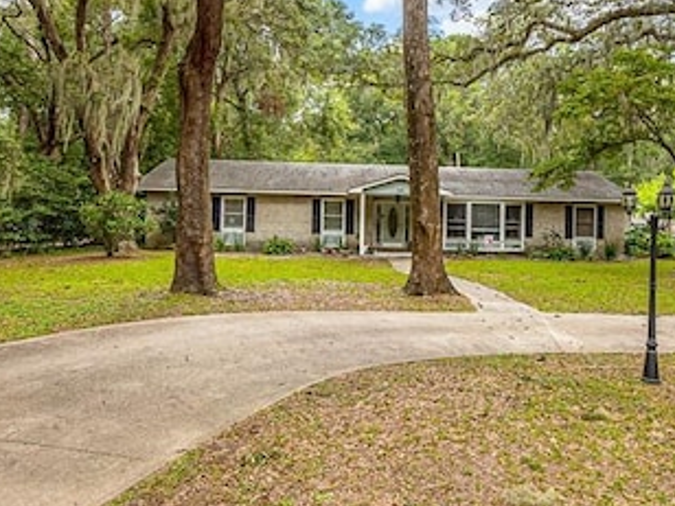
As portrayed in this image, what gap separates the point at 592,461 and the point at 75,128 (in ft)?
62.6

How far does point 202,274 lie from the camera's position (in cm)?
1007

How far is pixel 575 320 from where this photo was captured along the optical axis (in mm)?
8448

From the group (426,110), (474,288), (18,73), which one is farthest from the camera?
(18,73)

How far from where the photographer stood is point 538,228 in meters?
21.5

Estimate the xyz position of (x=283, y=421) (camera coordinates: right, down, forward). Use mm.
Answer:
(-364, 1209, 4452)

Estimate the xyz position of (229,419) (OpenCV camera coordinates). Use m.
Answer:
(-0.78, 1.22, 4.61)

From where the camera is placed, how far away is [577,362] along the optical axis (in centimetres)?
605

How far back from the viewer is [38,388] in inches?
211

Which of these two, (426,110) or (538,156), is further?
(538,156)

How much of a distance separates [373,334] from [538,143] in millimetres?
15425

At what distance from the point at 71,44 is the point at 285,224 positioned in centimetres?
904

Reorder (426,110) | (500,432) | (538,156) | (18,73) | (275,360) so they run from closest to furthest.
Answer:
1. (500,432)
2. (275,360)
3. (426,110)
4. (18,73)
5. (538,156)

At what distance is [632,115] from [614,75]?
5.05 feet

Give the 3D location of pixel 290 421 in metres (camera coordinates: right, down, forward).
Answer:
(-0.32, 1.21, 4.45)

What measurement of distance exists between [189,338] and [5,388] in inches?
82.3

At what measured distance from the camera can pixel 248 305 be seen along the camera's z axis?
9.40 metres

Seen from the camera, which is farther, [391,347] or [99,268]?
[99,268]

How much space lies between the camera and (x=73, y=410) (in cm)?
484

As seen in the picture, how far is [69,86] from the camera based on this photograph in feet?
54.3

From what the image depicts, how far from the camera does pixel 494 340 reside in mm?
7176

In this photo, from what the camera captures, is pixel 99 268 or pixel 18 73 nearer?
pixel 99 268

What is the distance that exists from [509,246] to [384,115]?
16.6 metres
